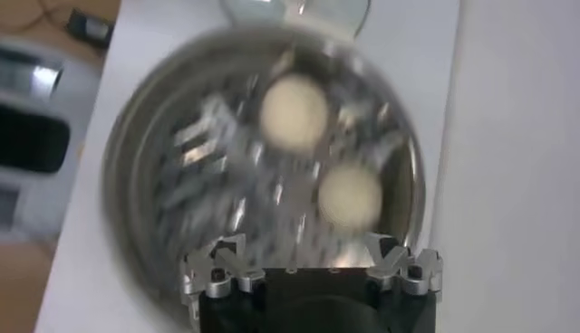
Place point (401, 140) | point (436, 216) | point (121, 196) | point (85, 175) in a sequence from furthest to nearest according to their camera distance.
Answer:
1. point (436, 216)
2. point (85, 175)
3. point (401, 140)
4. point (121, 196)

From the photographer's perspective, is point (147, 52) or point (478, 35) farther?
point (478, 35)

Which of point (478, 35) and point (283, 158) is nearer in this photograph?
point (283, 158)

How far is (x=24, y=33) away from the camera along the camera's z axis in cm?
102.5

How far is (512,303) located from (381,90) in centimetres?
53.5

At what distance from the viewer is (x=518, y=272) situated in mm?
574

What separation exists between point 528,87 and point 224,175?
0.64 meters

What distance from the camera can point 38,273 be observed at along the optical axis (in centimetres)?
100.5

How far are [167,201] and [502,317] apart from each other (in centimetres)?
63.3

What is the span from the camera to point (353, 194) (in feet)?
1.09

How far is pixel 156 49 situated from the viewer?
0.46 meters

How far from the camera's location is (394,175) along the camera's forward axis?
32.5 centimetres

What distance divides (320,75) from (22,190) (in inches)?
36.93

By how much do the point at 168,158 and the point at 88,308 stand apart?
0.27 meters

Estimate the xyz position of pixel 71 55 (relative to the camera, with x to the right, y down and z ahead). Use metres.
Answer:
(-0.789, -0.416, 1.053)

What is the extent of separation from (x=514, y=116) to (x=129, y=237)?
0.69 meters

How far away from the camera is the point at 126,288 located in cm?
42.7

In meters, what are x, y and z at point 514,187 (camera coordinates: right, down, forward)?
(0.441, 0.031, 0.587)

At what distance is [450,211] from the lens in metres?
0.55

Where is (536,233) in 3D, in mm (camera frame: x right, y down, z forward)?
(486, 123, 589)

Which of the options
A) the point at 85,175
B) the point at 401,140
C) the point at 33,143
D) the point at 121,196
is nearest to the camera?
the point at 121,196

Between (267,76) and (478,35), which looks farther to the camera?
(478,35)

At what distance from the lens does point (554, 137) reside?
0.60m
